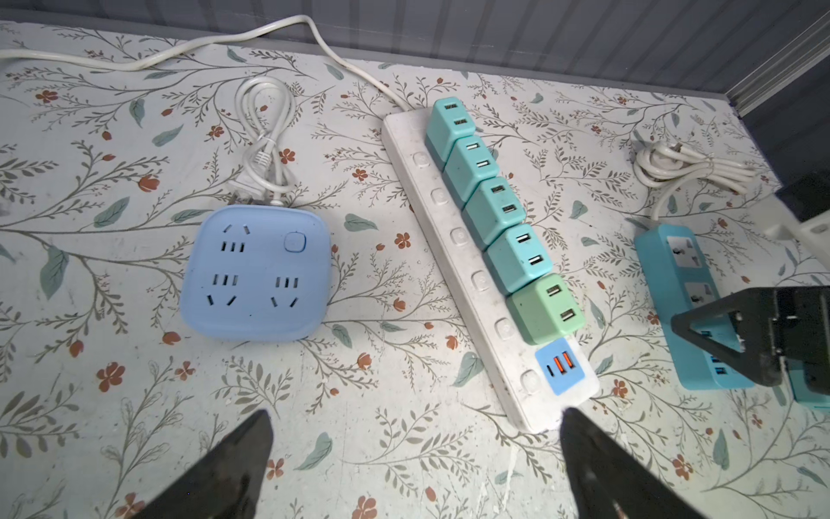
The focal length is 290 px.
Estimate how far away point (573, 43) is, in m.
0.435
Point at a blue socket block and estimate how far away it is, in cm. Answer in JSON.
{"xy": [517, 260], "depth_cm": 21.9}
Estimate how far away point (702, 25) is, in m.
0.432
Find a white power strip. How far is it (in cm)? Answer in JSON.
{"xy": [534, 408], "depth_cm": 22.4}
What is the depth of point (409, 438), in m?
0.226
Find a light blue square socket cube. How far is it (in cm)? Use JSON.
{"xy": [471, 166], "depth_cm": 23.9}
